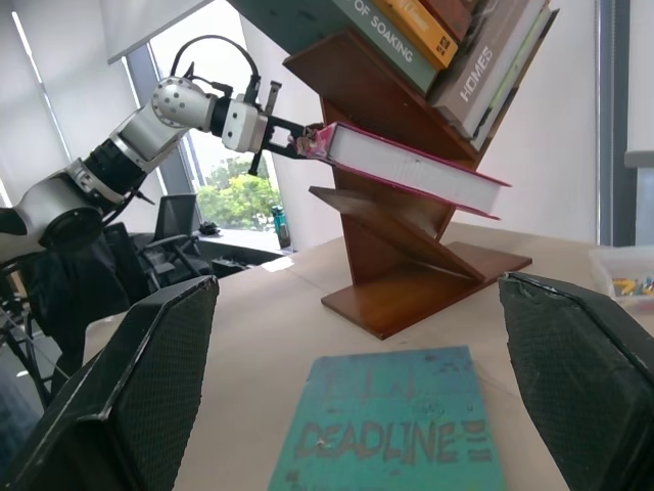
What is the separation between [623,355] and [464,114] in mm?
452

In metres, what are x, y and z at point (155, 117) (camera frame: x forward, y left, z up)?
(0.471, 0.195, 0.151)

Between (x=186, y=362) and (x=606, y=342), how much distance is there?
0.07 metres

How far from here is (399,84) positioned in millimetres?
429

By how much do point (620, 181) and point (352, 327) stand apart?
0.65m

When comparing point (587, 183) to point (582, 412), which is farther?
point (587, 183)

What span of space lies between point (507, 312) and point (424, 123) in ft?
1.37

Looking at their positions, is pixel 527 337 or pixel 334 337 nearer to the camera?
pixel 527 337

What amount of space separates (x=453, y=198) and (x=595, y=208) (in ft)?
1.98

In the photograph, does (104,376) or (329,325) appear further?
(329,325)

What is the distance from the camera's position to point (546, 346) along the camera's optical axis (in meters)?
0.08

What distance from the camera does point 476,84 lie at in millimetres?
461

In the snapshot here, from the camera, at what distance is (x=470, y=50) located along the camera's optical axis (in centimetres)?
44.7

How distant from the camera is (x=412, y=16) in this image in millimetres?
401

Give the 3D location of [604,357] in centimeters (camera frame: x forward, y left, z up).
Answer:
(6.4, -4.5, -1.8)

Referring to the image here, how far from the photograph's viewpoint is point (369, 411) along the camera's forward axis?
338mm

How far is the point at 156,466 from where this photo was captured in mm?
67

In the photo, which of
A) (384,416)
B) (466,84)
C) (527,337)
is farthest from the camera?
(466,84)

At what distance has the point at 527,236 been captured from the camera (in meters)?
0.70

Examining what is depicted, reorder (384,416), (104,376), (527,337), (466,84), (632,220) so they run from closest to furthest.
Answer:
(104,376)
(527,337)
(384,416)
(466,84)
(632,220)

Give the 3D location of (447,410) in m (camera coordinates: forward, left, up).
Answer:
(0.317, -0.099, -0.131)

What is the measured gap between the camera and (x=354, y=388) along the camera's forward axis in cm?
37.2

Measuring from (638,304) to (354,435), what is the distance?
332 mm
